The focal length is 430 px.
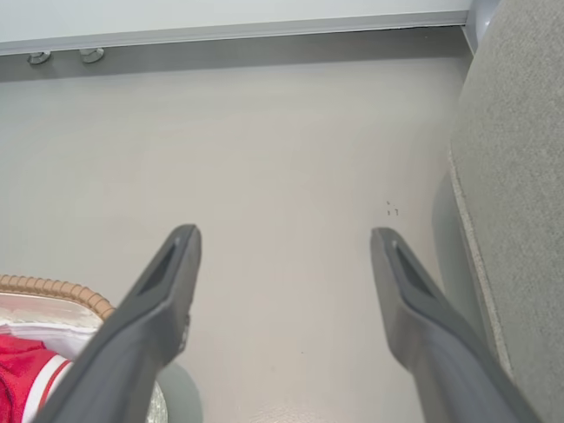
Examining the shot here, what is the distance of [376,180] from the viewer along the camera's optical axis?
49.4 cm

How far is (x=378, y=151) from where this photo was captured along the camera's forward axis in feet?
1.698

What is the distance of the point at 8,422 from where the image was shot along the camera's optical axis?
28.2 cm

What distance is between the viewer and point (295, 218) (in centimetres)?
47.3

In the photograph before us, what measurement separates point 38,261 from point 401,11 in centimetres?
52.9

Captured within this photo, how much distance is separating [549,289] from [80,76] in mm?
672

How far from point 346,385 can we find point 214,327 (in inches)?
5.17

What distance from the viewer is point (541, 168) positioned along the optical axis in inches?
8.51

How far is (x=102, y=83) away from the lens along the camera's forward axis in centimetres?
63.4

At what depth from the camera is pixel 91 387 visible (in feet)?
0.213

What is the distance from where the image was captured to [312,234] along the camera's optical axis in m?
0.459

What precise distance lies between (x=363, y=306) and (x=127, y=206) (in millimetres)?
291

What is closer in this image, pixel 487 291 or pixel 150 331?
pixel 150 331

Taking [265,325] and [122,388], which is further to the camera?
[265,325]

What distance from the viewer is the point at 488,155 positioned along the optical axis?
0.916 ft

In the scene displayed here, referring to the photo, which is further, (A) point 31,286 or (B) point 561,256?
(A) point 31,286

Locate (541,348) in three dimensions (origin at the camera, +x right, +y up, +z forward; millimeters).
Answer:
(130, -69, 217)

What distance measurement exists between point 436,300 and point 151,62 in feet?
2.171

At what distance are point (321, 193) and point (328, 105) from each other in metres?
0.144

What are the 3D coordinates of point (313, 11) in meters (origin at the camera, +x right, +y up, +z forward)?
(0.040, 0.256, 0.542)

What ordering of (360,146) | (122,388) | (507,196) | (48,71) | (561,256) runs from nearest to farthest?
(122,388) → (561,256) → (507,196) → (360,146) → (48,71)

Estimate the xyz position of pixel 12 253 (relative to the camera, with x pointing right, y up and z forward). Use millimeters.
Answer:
(-306, -48, 474)

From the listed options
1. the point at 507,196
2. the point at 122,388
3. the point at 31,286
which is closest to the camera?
the point at 122,388
